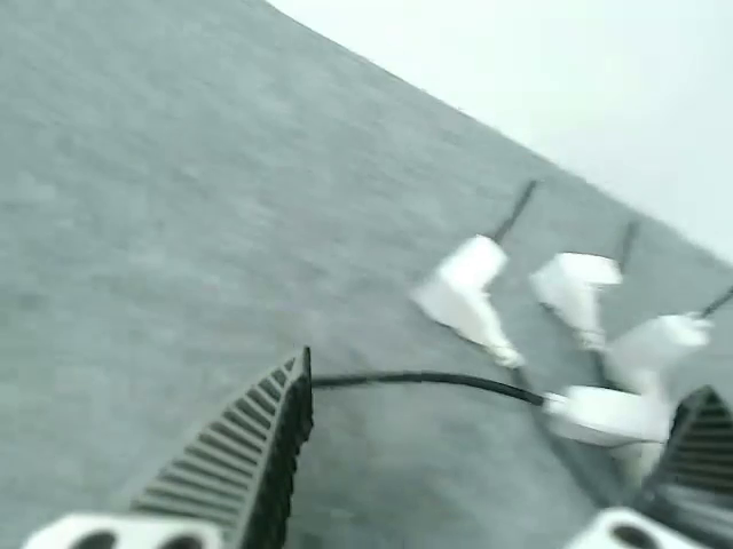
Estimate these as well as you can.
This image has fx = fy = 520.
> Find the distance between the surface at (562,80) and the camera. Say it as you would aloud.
Three hundred ninety-eight millimetres
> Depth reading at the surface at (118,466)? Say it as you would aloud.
One hundred sixty-five millimetres
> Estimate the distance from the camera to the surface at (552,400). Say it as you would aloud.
Two hundred fifty-three millimetres
